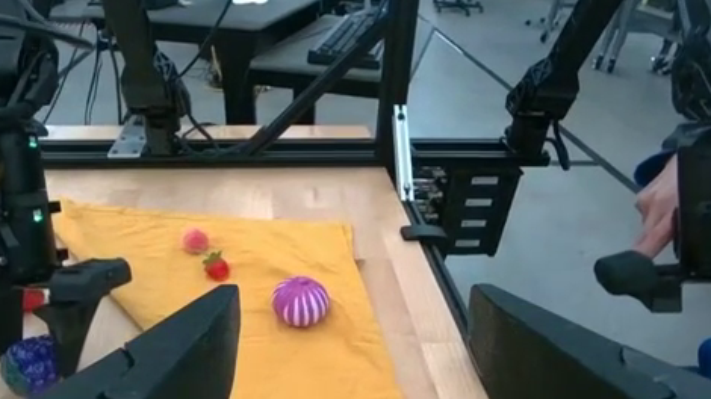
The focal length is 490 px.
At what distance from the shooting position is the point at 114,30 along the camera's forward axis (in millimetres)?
613

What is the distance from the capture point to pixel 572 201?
251.5cm

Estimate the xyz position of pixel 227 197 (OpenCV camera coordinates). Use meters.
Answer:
(-0.186, -0.003, 0.698)

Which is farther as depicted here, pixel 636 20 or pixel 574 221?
pixel 636 20

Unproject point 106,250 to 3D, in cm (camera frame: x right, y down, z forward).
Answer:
(-29.6, 6.0, 55.5)

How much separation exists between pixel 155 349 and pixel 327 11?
4.908 feet

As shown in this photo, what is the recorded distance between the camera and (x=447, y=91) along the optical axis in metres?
3.658

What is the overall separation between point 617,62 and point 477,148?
4.693 m

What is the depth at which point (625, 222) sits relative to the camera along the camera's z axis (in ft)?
7.787

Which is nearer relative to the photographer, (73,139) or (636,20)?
(73,139)

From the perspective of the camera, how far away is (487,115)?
10.840 ft

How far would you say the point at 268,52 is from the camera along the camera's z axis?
3.716 ft

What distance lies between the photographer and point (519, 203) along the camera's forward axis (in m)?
2.473

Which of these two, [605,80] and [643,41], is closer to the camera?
[605,80]

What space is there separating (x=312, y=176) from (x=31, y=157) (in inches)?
18.18

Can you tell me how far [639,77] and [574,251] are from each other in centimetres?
312.4

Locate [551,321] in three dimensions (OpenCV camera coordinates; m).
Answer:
(0.034, 0.021, 0.087)

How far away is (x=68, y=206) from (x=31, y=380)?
0.304 meters

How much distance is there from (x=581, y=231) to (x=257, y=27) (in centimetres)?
179.6

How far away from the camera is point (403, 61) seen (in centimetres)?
73.3

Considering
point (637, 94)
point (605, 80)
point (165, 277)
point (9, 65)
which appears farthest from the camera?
point (605, 80)

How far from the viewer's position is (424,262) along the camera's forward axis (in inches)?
23.75

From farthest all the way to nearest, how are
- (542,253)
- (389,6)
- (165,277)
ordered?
(542,253) → (389,6) → (165,277)
